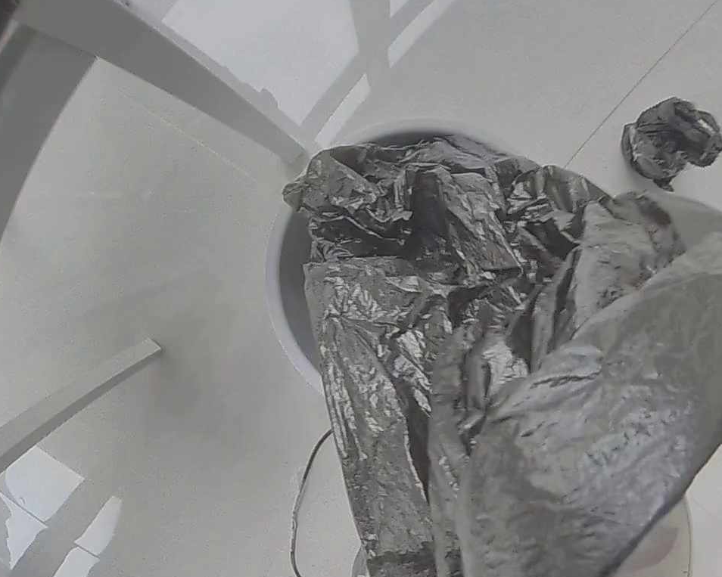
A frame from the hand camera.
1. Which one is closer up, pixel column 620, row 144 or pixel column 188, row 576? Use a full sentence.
Out of pixel column 620, row 144 and pixel column 188, row 576, closest to the camera is pixel column 620, row 144.
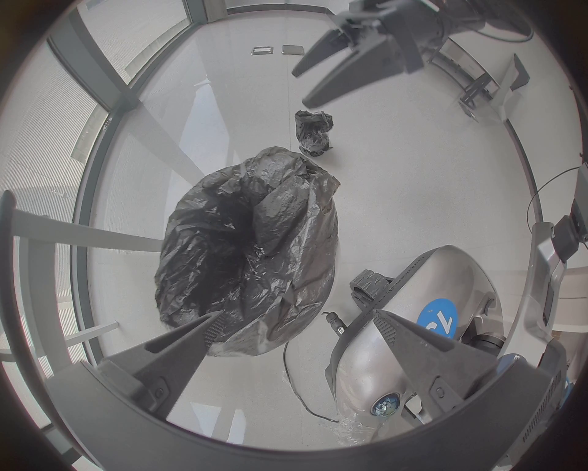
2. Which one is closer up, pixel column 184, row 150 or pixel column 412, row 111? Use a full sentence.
Out of pixel column 184, row 150 and pixel column 412, row 111, closest to the camera is pixel column 184, row 150.
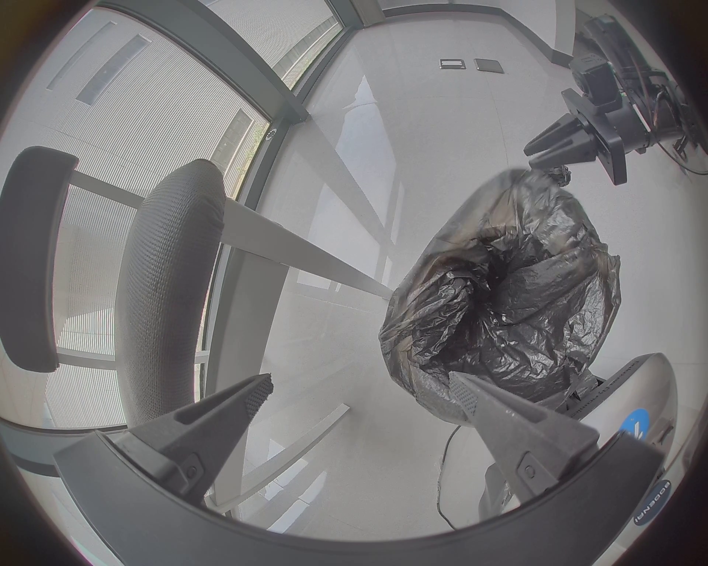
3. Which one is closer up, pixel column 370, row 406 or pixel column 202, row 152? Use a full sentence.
Out of pixel column 370, row 406 and pixel column 202, row 152, closest to the camera is pixel column 370, row 406.
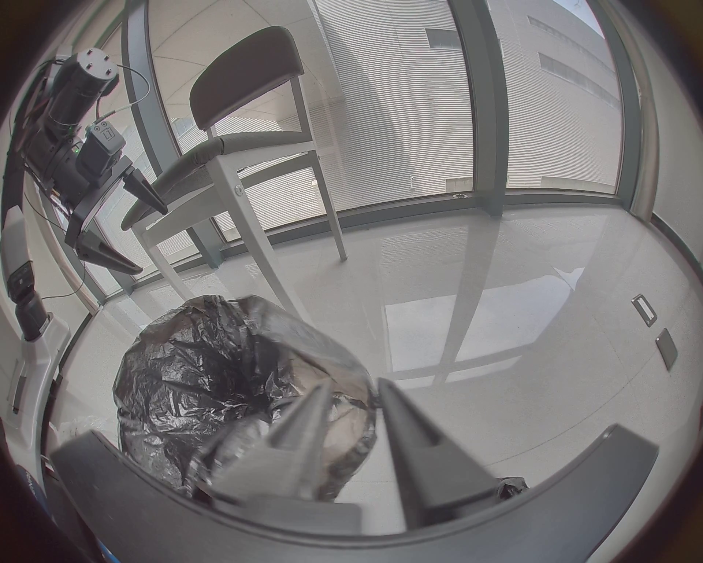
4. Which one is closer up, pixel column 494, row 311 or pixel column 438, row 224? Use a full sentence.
Out of pixel column 494, row 311 and pixel column 438, row 224, closest to the camera is pixel column 494, row 311.
